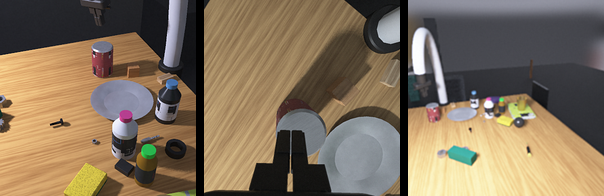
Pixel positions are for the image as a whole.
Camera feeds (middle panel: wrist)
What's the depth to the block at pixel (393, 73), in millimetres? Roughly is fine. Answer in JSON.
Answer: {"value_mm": 330}
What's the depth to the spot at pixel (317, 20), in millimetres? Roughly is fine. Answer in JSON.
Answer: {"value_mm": 309}
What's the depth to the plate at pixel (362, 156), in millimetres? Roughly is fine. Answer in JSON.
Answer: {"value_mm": 361}
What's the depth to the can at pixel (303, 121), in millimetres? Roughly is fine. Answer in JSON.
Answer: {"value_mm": 218}
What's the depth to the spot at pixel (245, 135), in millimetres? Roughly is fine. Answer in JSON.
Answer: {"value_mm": 318}
